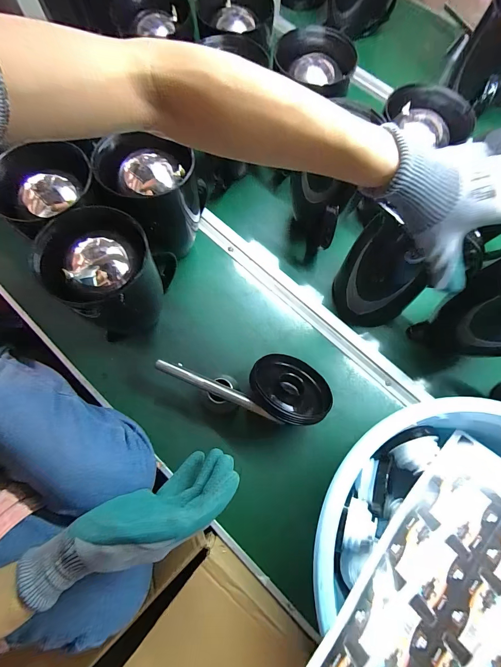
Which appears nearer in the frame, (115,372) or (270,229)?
(115,372)

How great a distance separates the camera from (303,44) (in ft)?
1.652

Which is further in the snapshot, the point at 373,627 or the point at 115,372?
the point at 115,372

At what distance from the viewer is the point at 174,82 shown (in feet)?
0.733

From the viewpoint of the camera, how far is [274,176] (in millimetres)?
611

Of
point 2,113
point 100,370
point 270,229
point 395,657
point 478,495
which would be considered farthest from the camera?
point 270,229

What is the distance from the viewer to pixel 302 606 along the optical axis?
408mm

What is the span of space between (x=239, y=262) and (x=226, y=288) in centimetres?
5.8

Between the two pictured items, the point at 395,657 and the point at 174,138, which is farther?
the point at 395,657

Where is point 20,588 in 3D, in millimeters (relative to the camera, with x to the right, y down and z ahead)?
(-193, 215, 257)

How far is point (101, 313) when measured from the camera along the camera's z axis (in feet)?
1.367

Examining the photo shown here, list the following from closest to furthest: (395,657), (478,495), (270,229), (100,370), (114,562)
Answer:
(114,562) < (395,657) < (478,495) < (100,370) < (270,229)

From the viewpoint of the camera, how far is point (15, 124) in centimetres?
19.0

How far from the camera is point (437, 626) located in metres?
0.319

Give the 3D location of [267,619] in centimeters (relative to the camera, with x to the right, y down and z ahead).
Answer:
(2.2, 37.1, 39.5)

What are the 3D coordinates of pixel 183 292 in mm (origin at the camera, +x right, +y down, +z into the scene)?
(-117, -72, 537)

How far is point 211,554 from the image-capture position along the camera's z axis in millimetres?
403

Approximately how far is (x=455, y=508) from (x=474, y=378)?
22.3 cm

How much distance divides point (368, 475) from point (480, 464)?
0.143m

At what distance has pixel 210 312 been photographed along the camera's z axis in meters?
0.534

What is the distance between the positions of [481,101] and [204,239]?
2.009 ft

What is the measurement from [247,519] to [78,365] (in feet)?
1.178

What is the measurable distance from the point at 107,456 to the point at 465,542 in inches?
17.07
